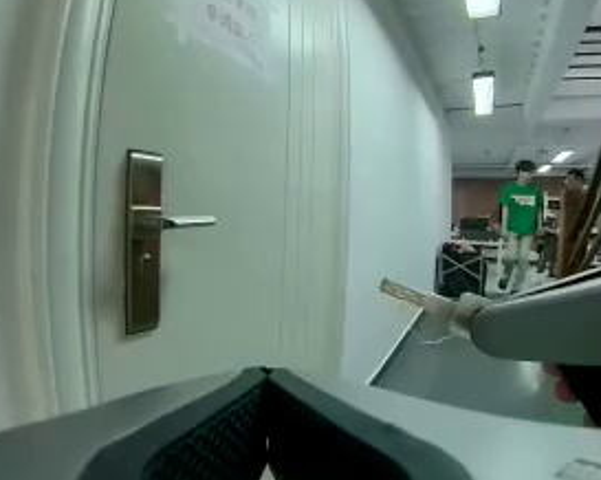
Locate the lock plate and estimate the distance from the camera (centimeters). 141,241, 53.5 cm
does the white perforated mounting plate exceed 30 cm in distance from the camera can't see any white perforated mounting plate
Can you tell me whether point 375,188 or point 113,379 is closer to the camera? point 113,379
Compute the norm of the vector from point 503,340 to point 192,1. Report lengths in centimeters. 75.8
